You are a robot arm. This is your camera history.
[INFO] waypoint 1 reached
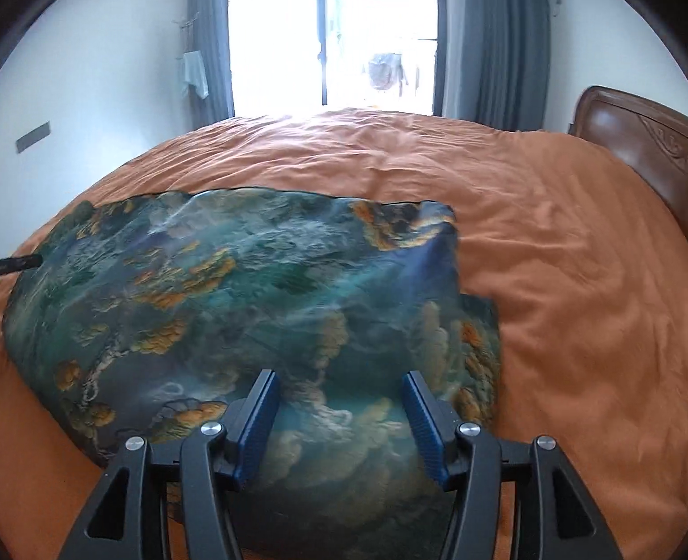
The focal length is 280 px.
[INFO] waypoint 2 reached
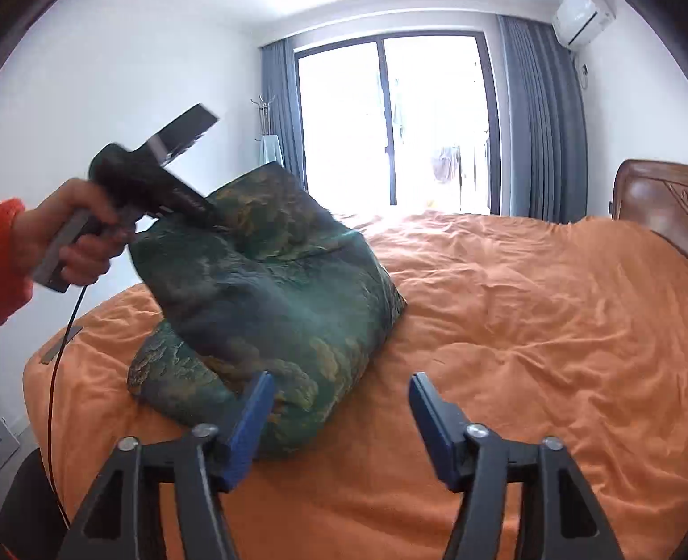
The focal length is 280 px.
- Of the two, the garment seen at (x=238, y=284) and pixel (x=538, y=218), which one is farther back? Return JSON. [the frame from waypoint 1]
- {"result": "pixel (x=538, y=218)"}
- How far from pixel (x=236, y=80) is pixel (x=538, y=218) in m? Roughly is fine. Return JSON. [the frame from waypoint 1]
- {"result_m": 2.81}
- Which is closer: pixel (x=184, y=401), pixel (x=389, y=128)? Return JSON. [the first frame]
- {"result": "pixel (x=184, y=401)"}
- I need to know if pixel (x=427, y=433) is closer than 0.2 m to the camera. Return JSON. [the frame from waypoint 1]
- {"result": true}
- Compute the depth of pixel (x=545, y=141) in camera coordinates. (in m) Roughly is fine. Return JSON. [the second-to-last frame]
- {"result_m": 0.69}
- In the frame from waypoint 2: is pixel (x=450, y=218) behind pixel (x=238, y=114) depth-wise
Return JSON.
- {"result": false}
